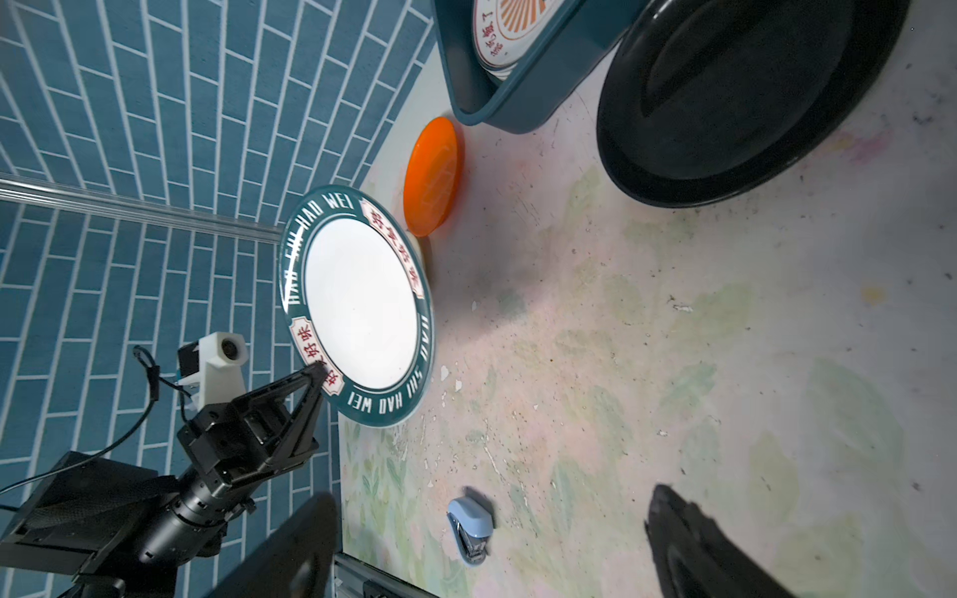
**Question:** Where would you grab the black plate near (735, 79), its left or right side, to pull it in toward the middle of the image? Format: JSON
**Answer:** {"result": "left"}

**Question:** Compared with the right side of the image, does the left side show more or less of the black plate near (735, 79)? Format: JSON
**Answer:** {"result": "less"}

